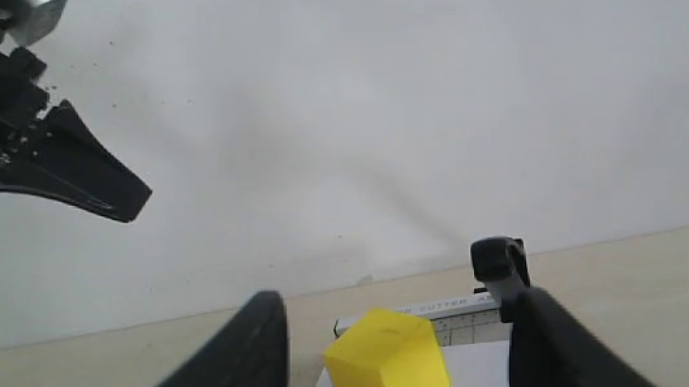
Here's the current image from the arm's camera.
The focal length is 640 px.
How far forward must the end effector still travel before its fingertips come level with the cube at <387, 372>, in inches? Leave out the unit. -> 10.4
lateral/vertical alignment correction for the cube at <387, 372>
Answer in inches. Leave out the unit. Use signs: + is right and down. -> [-0.2, +8.6]
